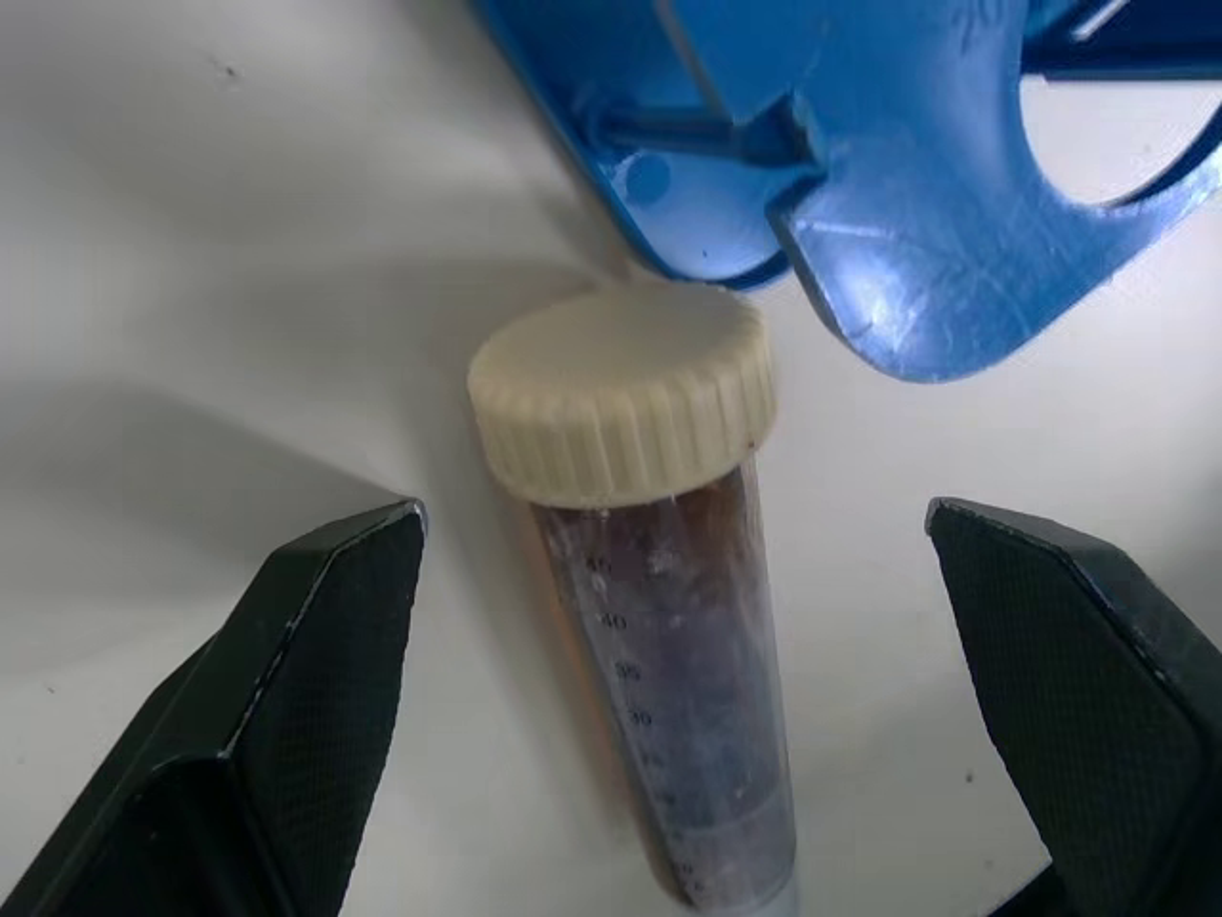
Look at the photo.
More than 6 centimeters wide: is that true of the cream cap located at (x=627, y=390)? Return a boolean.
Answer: false
